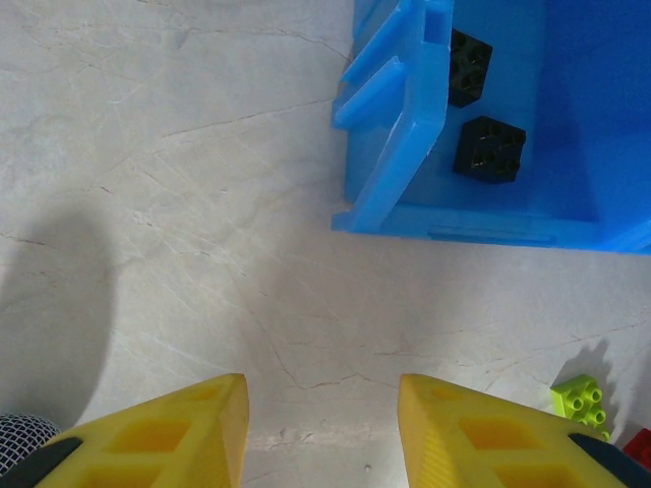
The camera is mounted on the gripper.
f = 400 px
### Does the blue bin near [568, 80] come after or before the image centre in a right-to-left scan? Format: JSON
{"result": "before"}

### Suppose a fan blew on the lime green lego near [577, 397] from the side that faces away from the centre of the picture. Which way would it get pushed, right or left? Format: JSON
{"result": "left"}

